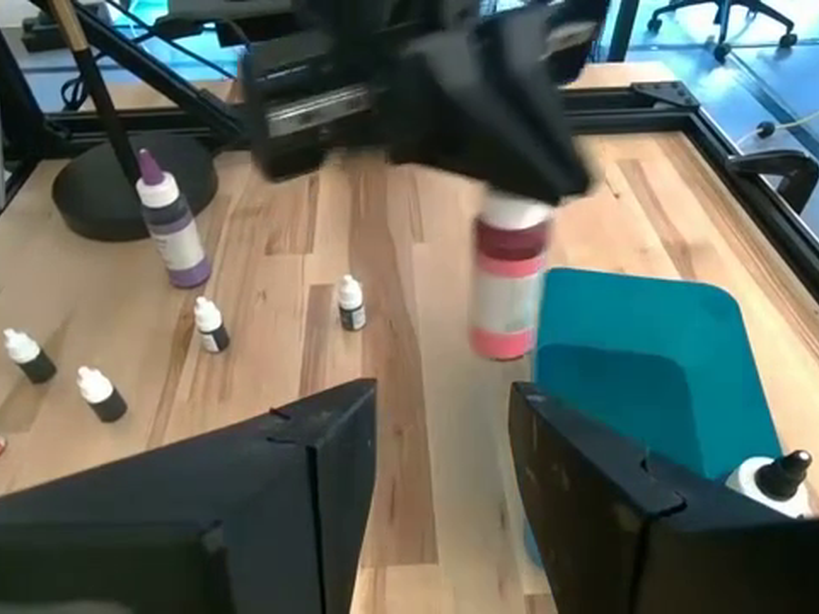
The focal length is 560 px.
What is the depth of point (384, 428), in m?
0.368
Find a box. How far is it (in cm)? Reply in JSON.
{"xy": [644, 369], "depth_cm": 39.5}
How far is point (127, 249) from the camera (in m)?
0.504
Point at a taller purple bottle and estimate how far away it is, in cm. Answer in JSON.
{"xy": [174, 222], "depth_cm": 42.2}
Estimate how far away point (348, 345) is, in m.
0.419
